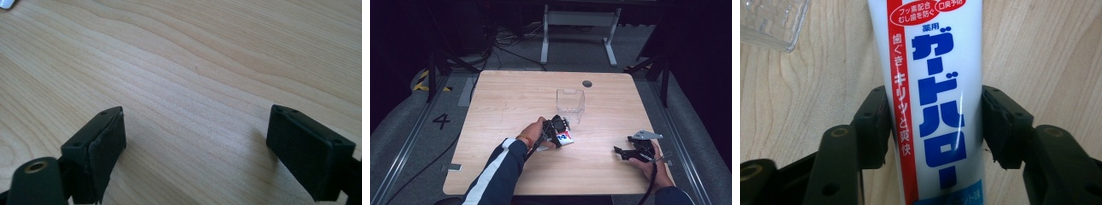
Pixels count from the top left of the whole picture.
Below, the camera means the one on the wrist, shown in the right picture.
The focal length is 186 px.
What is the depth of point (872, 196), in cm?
11.1
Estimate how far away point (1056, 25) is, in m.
0.104
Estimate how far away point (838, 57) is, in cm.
10.6
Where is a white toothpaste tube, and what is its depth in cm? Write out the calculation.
Location: (936, 106)
Edge pixels: (889, 102), (980, 102)
Size in the image = 980 − 889 = 91 px
Actual size ≈ 4.1 cm
Distance = focal length × actual size / size in the image = 186 × 4.1 / 91 = 8.4 cm
